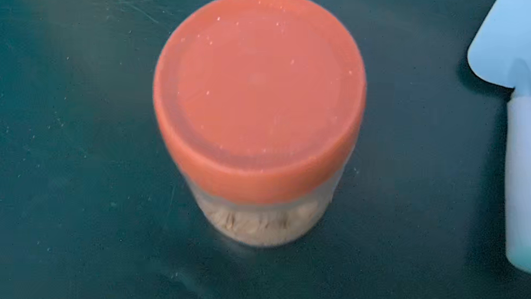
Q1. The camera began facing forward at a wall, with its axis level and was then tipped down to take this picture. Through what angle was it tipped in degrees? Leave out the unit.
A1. 65

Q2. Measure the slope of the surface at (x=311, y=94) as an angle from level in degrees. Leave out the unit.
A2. 5

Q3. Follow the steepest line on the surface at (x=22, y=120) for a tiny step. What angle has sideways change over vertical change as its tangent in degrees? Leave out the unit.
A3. 90

